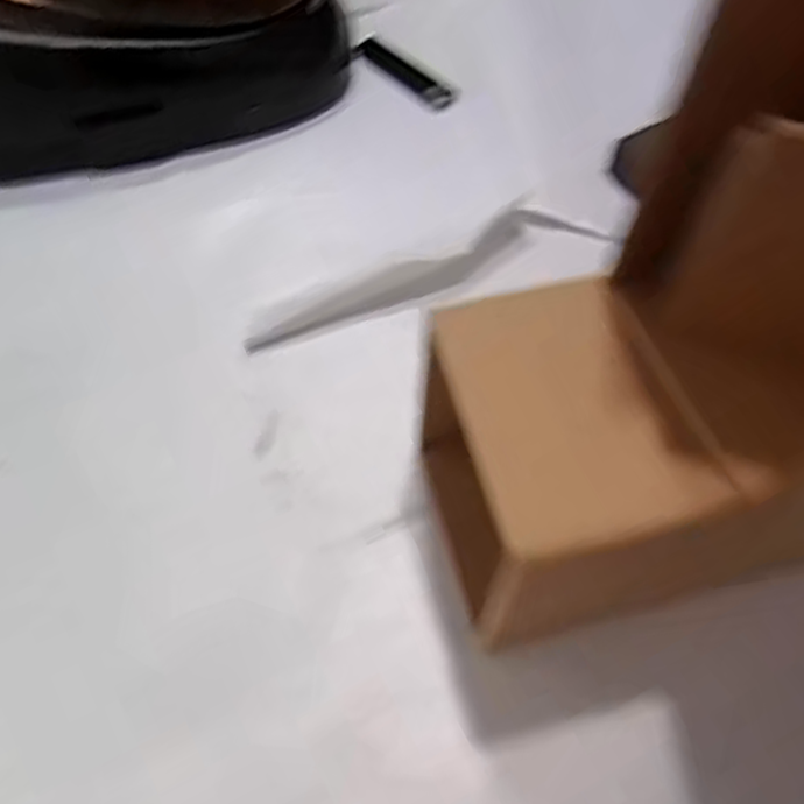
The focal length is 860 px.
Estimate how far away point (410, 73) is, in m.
0.567
